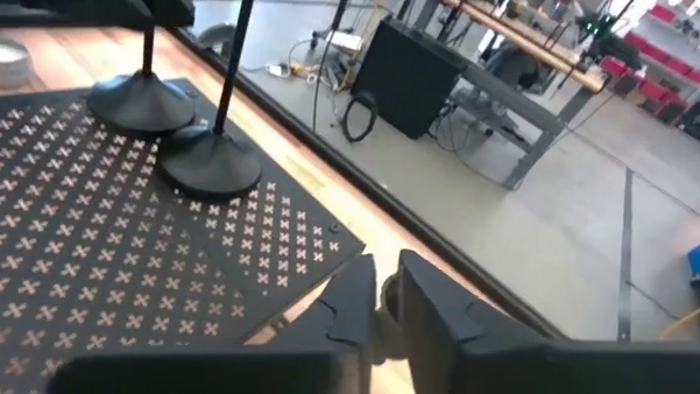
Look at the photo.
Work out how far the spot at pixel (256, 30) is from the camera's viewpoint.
About 10.2ft
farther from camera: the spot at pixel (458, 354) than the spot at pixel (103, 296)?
No
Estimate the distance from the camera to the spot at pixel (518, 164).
About 9.6ft
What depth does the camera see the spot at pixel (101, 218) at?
About 0.7ft
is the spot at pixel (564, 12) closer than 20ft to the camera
Yes
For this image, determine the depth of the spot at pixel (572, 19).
About 8.9ft
